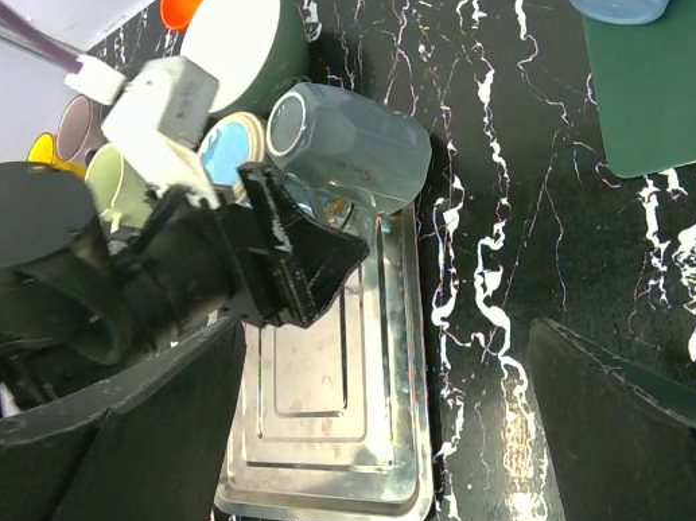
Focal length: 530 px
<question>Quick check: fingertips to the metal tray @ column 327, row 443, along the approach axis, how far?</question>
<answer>9.0 centimetres</answer>
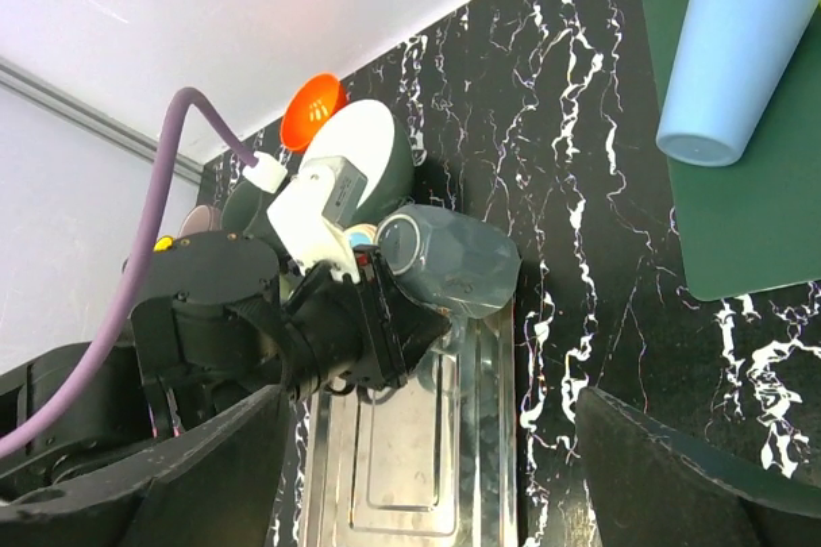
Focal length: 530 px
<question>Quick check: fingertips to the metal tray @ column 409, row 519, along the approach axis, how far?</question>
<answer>10.0 centimetres</answer>
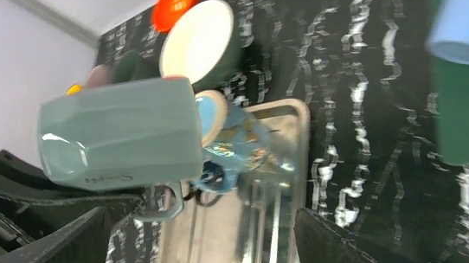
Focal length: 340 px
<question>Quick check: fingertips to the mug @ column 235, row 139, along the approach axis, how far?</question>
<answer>23.3 centimetres</answer>
